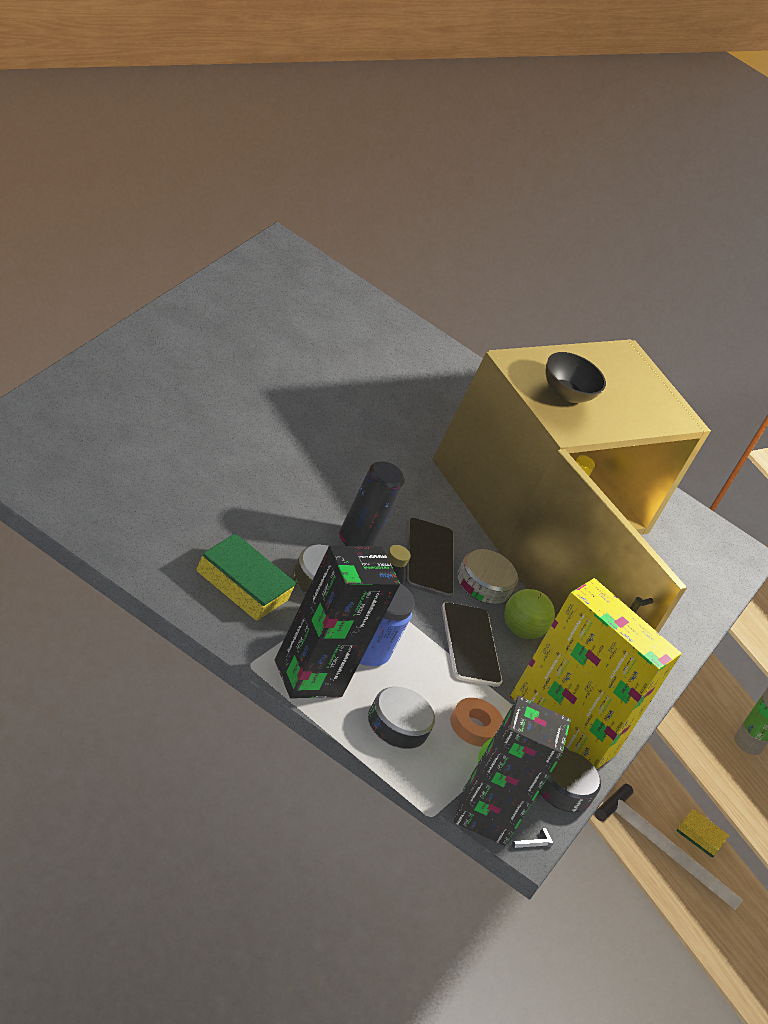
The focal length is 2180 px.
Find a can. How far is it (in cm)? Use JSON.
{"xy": [401, 717], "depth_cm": 284.1}
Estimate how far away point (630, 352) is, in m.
3.355
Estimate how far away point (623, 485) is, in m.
3.421
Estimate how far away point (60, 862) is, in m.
3.689
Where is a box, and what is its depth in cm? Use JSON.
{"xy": [512, 770], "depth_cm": 271.0}
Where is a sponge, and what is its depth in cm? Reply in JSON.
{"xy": [245, 576], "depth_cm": 293.3}
